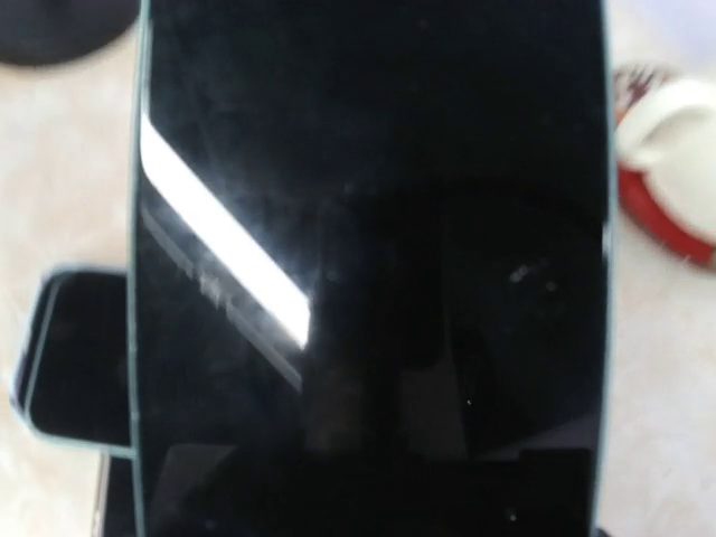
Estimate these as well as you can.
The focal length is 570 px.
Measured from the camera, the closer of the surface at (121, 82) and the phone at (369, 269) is the phone at (369, 269).
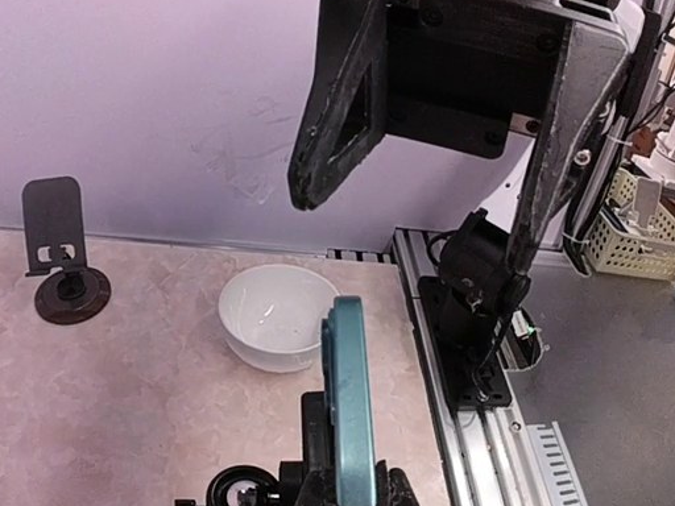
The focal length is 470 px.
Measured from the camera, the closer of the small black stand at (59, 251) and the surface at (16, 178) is the small black stand at (59, 251).
